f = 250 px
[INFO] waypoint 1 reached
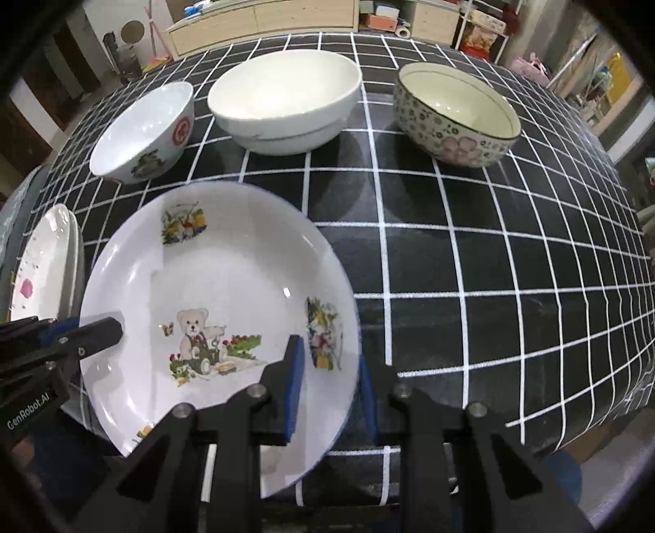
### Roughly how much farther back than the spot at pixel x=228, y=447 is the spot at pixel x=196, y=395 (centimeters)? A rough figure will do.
7

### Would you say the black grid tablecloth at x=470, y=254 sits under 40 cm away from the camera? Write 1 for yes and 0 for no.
1

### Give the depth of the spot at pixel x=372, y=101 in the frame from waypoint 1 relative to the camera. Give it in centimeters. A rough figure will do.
21

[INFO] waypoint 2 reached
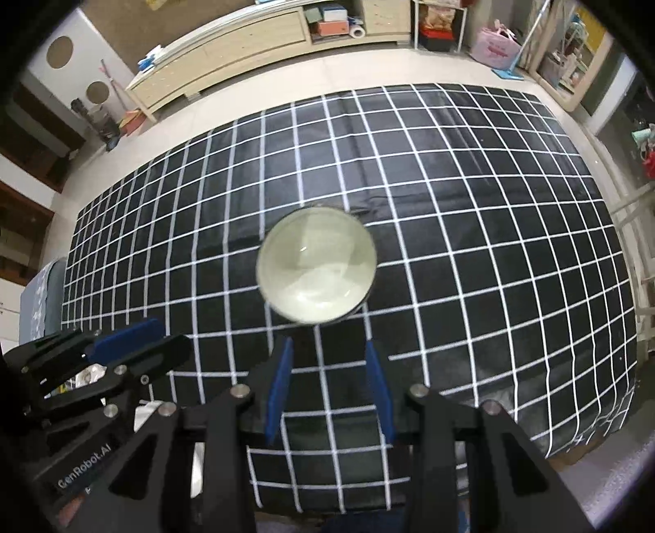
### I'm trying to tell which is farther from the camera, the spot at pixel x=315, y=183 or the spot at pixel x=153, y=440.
spot at pixel x=315, y=183

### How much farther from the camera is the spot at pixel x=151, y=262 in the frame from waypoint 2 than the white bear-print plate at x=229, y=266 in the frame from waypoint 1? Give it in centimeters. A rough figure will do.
13

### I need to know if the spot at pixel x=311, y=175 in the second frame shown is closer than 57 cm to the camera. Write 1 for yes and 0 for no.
1

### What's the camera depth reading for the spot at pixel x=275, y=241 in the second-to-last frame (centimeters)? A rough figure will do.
13

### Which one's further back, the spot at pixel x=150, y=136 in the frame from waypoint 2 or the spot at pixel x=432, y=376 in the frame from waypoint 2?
spot at pixel x=150, y=136 in the frame from waypoint 2

